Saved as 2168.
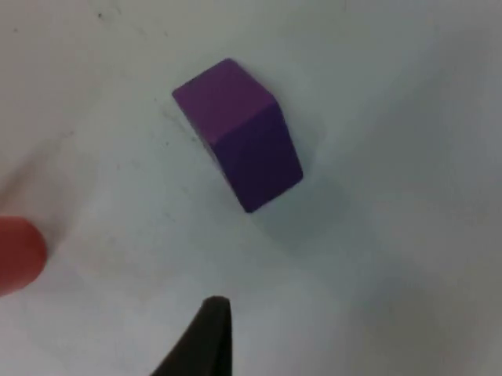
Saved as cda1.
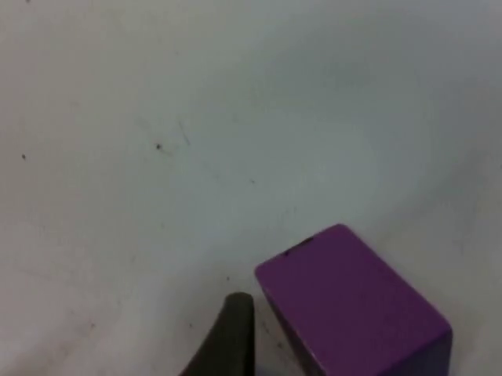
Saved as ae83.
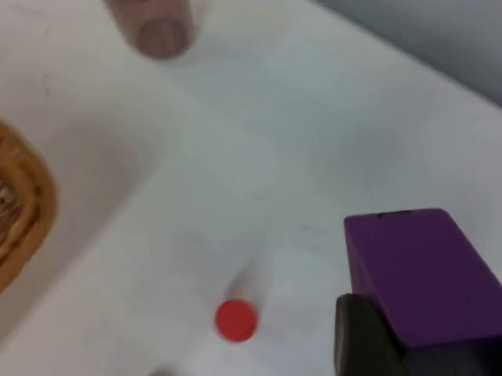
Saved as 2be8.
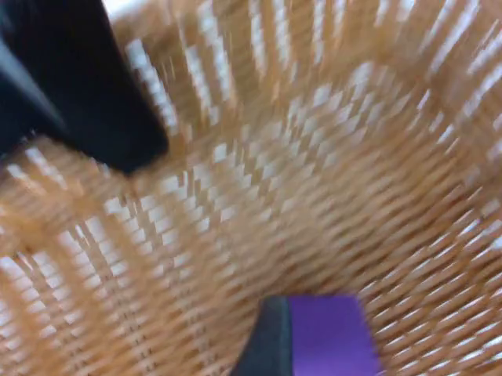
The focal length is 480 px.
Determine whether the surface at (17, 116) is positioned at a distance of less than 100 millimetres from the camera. no
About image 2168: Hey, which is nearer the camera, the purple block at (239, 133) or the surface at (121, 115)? purple block at (239, 133)
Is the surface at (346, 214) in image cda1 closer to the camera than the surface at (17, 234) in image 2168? yes
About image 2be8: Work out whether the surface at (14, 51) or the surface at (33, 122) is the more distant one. surface at (33, 122)
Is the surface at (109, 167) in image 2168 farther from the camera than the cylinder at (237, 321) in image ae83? no
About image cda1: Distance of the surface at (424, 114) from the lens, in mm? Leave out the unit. 142
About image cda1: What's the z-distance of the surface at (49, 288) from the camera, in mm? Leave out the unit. 117
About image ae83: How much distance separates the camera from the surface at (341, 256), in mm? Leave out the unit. 391
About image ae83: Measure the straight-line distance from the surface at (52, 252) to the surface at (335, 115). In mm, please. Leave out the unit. 266
